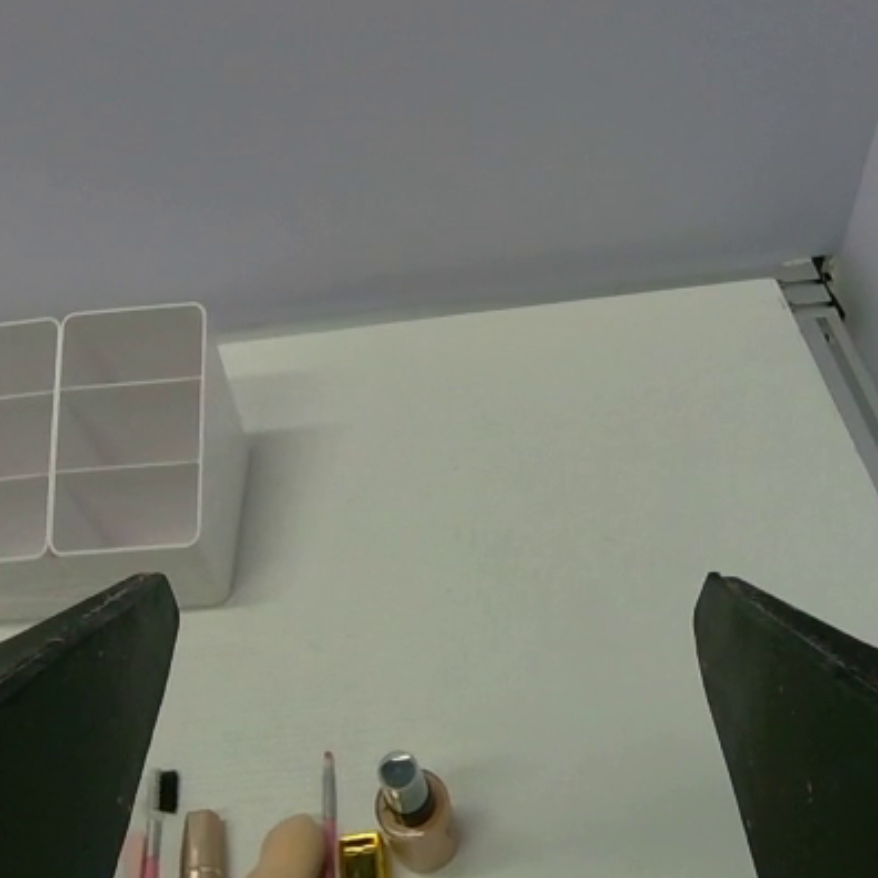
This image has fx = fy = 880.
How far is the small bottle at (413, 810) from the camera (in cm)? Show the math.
Actual span ≈ 3.6 cm
Endpoints: (377, 820), (448, 802)
Apparent span = √((448 - 377)² + (820 - 802)²) = 73 px
Distance = focal length × actual span / apparent span = 880 × 3.6 / 73 = 43.4 cm
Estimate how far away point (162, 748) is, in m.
0.510
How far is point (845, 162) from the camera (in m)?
0.669
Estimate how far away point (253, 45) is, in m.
0.578
